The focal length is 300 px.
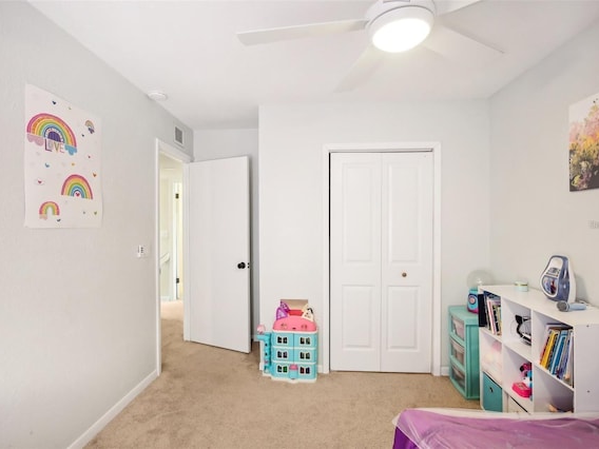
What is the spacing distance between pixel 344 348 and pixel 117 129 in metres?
2.60

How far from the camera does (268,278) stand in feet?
8.93

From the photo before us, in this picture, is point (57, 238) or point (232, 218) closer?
point (57, 238)

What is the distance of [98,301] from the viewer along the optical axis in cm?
190

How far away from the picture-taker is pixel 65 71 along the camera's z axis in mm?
1653

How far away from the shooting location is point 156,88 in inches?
91.4

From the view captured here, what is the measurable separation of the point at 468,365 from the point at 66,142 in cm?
310

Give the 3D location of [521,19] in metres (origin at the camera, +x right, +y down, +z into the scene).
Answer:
(1.18, -1.09, 1.61)

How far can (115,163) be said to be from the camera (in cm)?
208

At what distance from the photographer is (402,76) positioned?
222 cm

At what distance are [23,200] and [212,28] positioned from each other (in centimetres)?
132

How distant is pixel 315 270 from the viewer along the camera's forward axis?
2707mm

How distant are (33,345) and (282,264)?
1752mm

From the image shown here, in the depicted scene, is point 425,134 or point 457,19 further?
point 425,134

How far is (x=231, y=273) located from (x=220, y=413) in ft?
4.46

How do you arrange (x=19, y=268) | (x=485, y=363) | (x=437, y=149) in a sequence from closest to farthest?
1. (x=19, y=268)
2. (x=485, y=363)
3. (x=437, y=149)

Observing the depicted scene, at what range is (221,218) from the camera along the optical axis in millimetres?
3196

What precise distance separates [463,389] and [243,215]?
8.07ft

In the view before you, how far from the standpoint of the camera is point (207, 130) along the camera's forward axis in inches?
137

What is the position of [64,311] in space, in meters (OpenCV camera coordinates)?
(-1.34, 0.49, 1.64)

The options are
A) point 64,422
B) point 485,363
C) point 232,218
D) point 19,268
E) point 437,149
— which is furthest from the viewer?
point 232,218

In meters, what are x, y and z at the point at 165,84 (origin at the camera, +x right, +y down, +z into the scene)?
(-1.05, -1.09, 2.27)

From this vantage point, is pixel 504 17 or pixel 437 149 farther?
pixel 437 149
